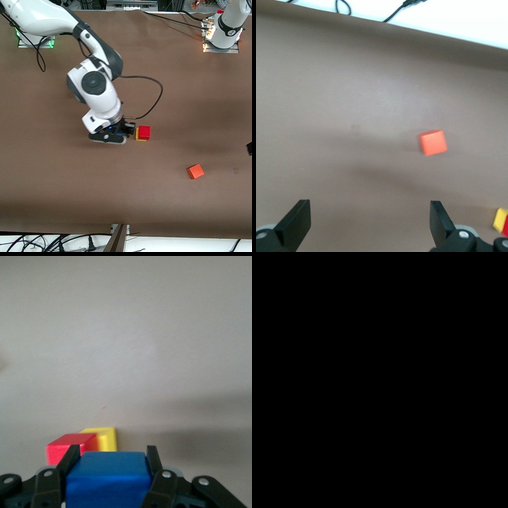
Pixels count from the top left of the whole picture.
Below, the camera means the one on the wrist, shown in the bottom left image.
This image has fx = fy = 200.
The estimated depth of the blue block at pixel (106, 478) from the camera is 4.7 inches.
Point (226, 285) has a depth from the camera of 11.3 inches.
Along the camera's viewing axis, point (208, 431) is 11.9 inches out.
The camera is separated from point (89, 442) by 10.0 inches.
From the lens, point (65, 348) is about 13.4 inches away.
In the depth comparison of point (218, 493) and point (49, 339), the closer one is point (218, 493).
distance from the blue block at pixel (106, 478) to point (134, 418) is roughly 8.1 inches
